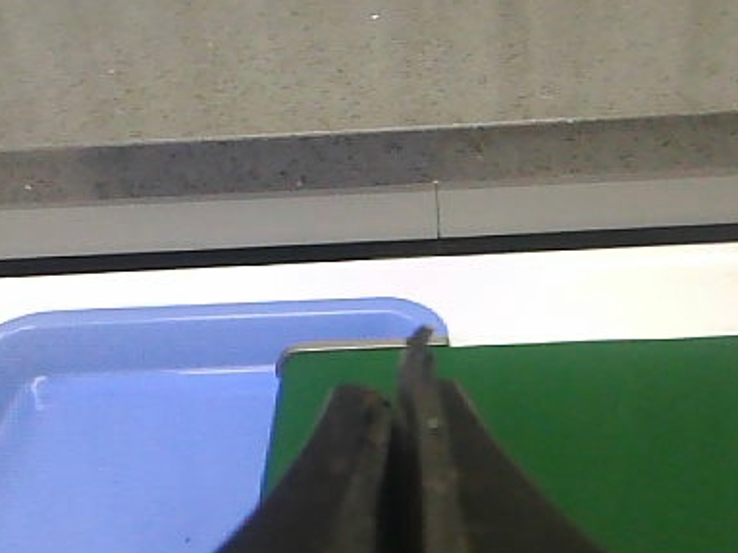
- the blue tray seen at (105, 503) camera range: 46.4 centimetres
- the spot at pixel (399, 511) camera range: 11.0 centimetres
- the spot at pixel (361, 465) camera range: 9.7 centimetres
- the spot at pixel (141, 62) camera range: 67.2 centimetres
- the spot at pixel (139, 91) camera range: 63.2 centimetres
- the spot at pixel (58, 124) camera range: 59.9 centimetres
